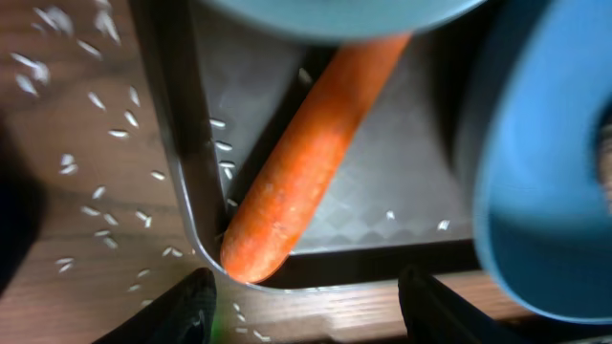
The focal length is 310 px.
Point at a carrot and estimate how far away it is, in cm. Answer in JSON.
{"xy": [274, 214], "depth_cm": 12.1}
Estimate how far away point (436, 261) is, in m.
0.180
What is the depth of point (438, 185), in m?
0.154
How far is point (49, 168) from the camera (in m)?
0.129
